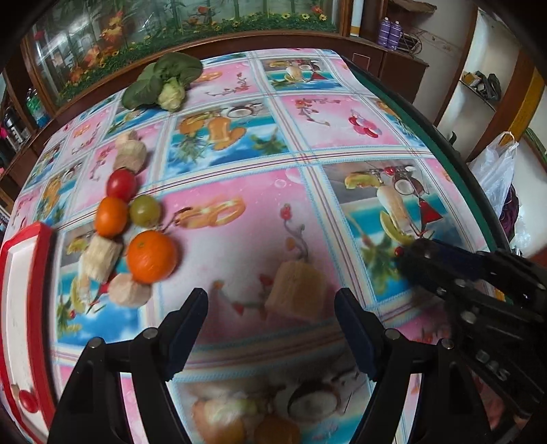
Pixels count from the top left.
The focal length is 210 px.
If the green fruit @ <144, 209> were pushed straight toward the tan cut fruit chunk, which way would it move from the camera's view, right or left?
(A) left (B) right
(B) right

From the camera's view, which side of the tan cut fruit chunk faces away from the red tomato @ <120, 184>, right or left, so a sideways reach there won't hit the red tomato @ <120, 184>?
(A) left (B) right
(B) right

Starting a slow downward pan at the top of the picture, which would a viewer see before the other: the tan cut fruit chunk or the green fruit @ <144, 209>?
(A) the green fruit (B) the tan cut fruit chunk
(A) the green fruit

